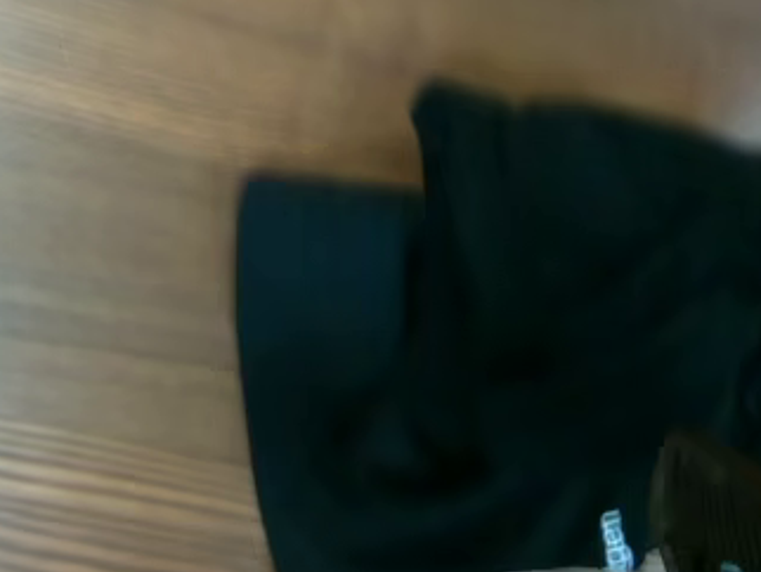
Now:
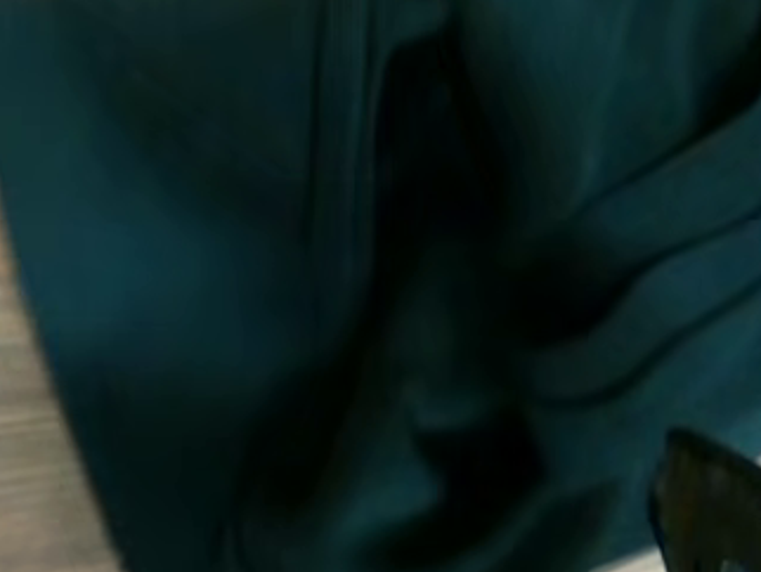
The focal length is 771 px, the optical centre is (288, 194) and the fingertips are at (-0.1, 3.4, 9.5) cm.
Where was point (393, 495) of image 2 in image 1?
[389, 448]
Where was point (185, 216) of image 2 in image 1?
[320, 296]
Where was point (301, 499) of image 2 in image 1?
[344, 439]
